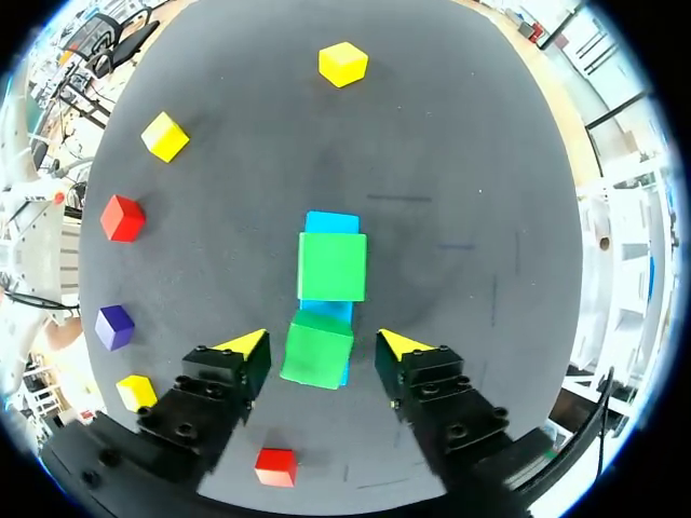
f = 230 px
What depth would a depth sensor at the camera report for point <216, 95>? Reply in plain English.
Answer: Roughly 16.3cm.
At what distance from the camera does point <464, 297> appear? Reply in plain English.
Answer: About 15.9cm.
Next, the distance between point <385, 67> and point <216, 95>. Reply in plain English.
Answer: It's about 17.0cm.
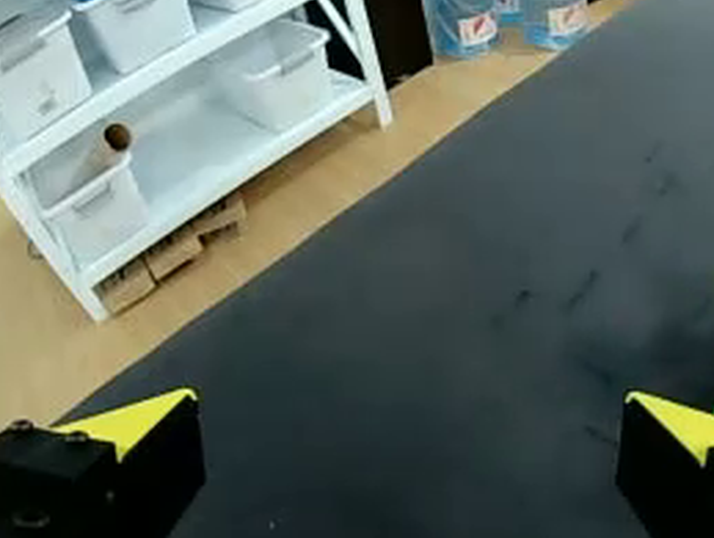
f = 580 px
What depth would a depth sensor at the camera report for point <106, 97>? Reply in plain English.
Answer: Roughly 127.9cm.
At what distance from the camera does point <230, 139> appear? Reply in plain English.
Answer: About 171.5cm.
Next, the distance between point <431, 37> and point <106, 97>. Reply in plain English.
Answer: It's about 126.0cm.
